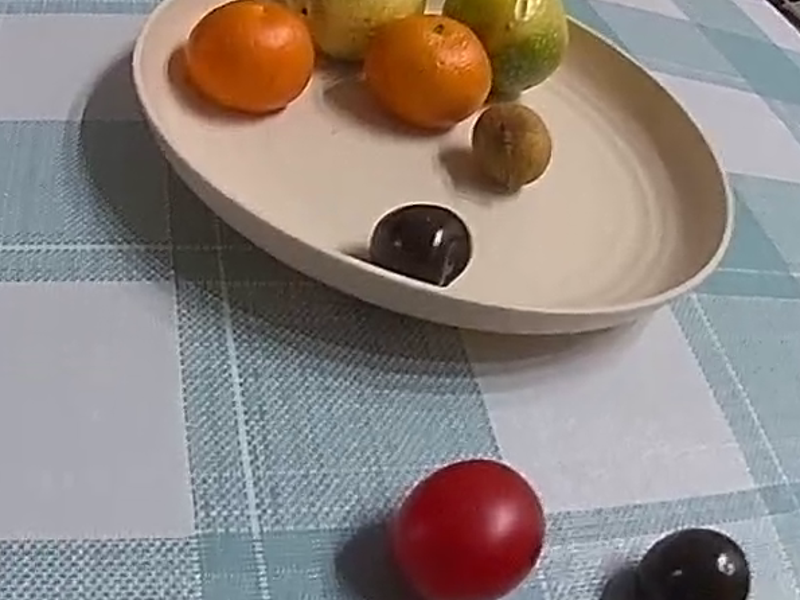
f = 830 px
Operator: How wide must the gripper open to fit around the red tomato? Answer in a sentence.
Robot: The red tomato is approximately 3.2 cm in width.
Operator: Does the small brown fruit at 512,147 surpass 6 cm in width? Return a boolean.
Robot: false
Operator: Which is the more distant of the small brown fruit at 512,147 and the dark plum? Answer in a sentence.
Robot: Measured from the camera, the farther of the small brown fruit at 512,147 and the dark plum is the small brown fruit.
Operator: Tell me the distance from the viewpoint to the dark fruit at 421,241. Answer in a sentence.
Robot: In camera coordinates, the dark fruit at 421,241 has a depth of 20.4 cm.
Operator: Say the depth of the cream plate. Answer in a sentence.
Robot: Judging by eye, the cream plate is 25.8 cm from the camera.
